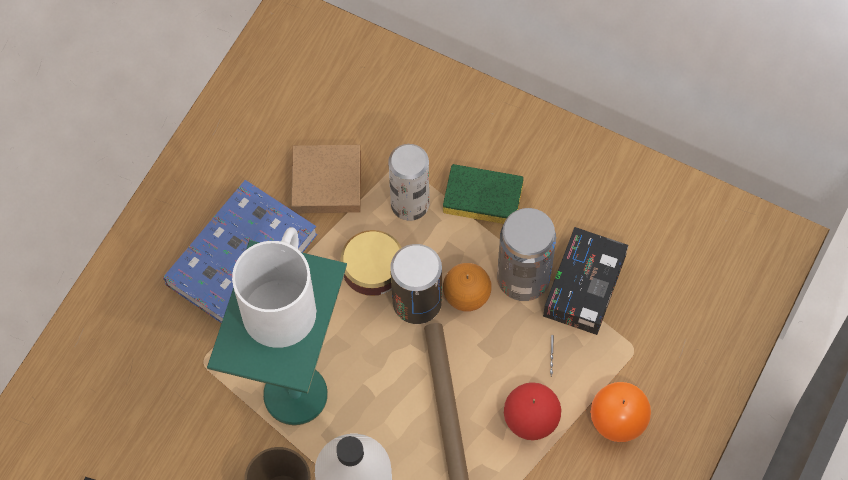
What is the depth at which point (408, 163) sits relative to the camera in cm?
227.3

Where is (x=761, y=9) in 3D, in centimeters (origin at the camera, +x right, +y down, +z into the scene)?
(43.2, -29.5, 222.7)

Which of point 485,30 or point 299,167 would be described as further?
point 485,30

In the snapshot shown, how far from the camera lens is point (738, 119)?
2.479m

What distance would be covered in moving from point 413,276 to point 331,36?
466 millimetres

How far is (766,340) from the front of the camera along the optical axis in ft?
7.588

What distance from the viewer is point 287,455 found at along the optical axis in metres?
2.187

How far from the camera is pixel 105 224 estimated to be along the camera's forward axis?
311.9 cm

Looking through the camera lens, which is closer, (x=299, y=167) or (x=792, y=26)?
(x=792, y=26)

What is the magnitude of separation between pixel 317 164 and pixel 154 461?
0.463 meters

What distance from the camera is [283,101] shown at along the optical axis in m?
2.470

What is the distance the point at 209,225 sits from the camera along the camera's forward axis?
92.78 inches

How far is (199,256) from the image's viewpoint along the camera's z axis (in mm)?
2337

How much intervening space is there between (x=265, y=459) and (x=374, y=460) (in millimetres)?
265

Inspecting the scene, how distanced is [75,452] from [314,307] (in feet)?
1.505

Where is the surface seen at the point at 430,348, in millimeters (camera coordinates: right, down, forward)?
(9, 142, 2286)
